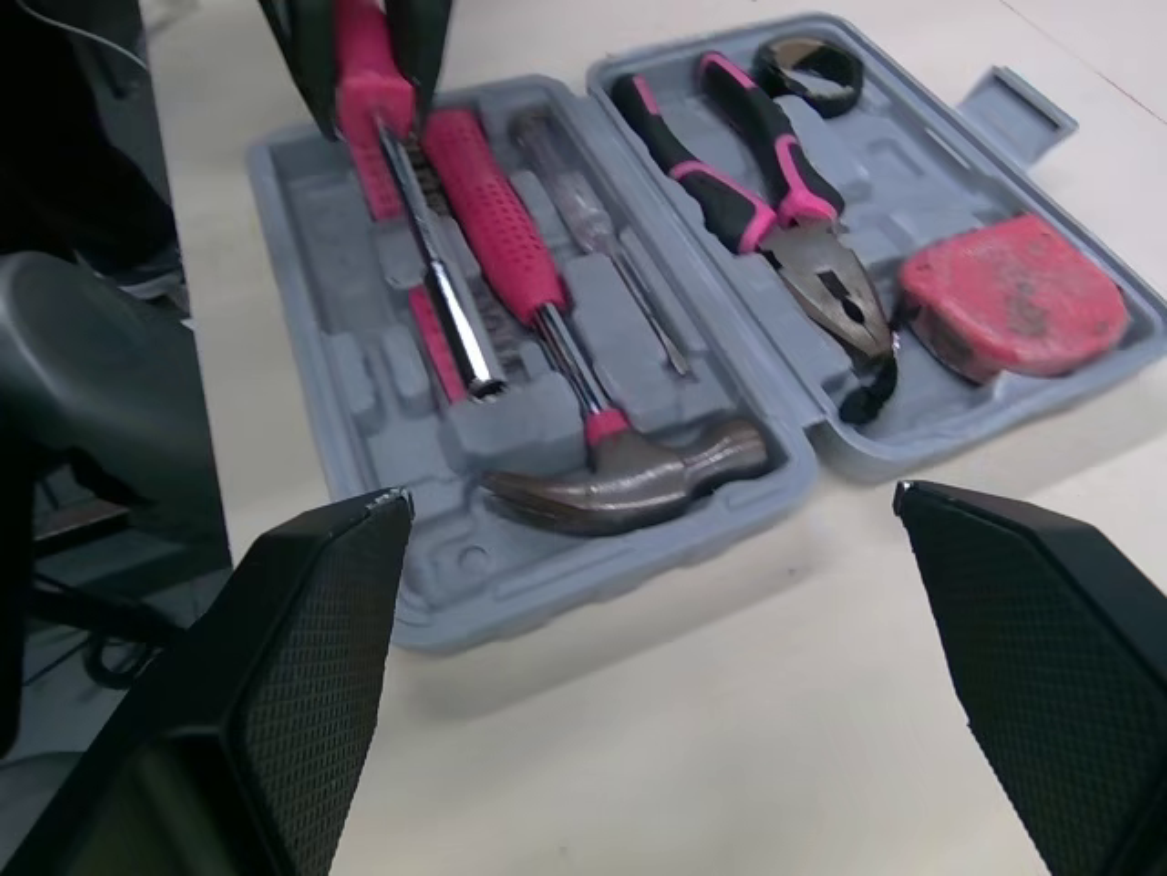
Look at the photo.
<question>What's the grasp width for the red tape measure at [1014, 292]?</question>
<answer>roughly 6.0 centimeters</answer>
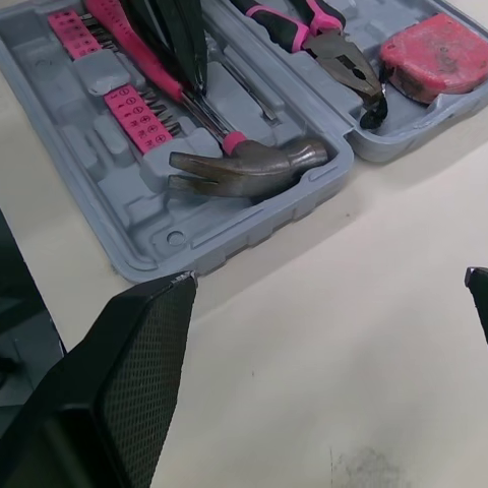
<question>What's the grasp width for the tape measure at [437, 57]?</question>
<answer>roughly 6.1 centimeters</answer>
